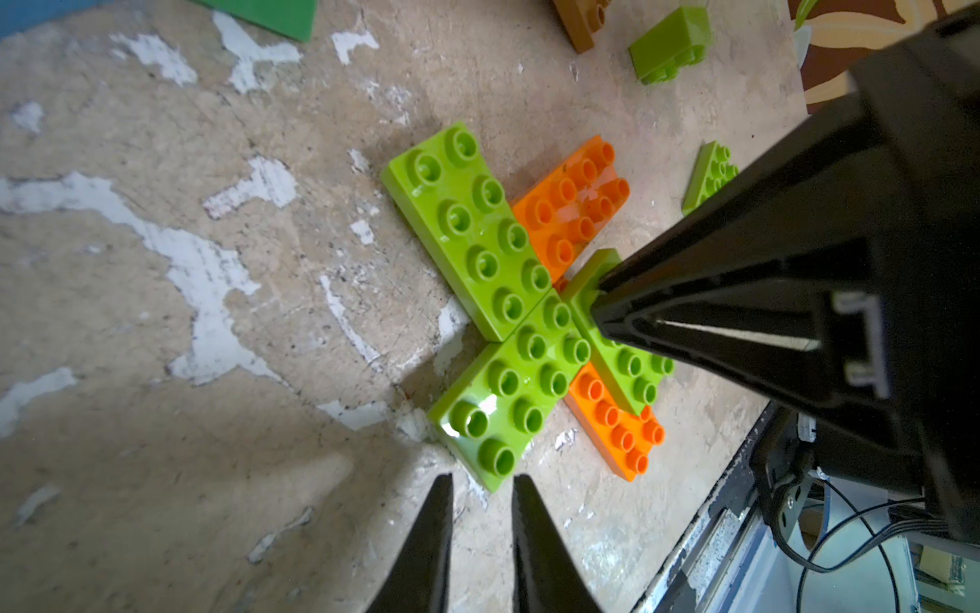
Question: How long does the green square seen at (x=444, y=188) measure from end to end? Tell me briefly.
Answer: Maybe 0.060 m.

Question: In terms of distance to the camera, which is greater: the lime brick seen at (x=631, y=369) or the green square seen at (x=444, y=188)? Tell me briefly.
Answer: My answer is the lime brick.

